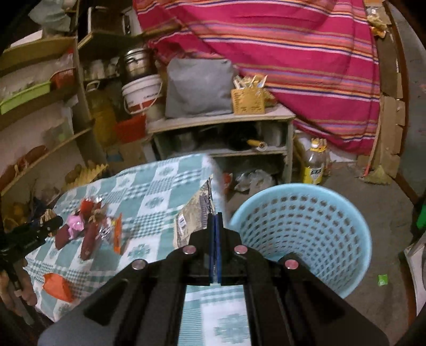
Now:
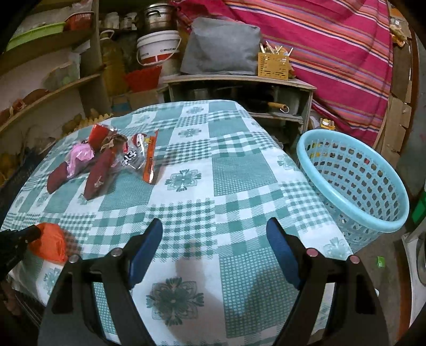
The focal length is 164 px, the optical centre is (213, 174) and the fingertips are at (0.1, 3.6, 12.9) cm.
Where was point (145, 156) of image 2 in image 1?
[113, 235]
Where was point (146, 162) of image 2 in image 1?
[115, 240]
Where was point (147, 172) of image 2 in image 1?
[116, 247]
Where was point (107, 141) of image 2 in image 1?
[92, 214]
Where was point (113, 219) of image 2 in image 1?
[98, 277]
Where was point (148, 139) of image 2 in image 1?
[114, 222]
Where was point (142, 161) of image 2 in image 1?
[112, 238]
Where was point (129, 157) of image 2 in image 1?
[105, 234]
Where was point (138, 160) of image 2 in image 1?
[110, 237]
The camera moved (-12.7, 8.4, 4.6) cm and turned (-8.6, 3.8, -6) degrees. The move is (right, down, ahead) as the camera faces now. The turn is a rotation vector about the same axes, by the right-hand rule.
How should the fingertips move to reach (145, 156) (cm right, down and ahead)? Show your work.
Same point in image 1: (113, 235)
Lens distortion: too large to triangulate
Estimated depth ≈ 21.9 cm
Right of the camera ≈ -9.7 cm
Down from the camera ≈ -2.6 cm
From the fingertips = (right, down, depth) − fingertips = (-9.7, -2.6, 21.9) − (0.1, 3.6, 12.9) = (-9.8, -6.2, 9.0) cm
Between the fingers? no
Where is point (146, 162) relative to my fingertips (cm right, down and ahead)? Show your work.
Same point in image 1: (115, 240)
Lens distortion: too large to triangulate
Estimated depth ≈ 21.6 cm
Right of the camera ≈ -9.3 cm
Down from the camera ≈ -1.7 cm
From the fingertips = (right, down, depth) − fingertips = (-9.3, -1.7, 21.6) − (0.1, 3.6, 12.9) = (-9.4, -5.3, 8.7) cm
Between the fingers? no
